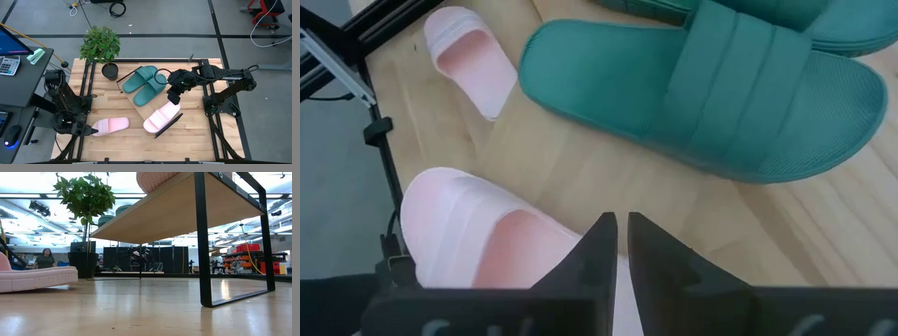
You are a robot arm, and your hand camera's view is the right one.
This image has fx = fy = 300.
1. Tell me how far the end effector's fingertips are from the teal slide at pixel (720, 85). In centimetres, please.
12.1 cm
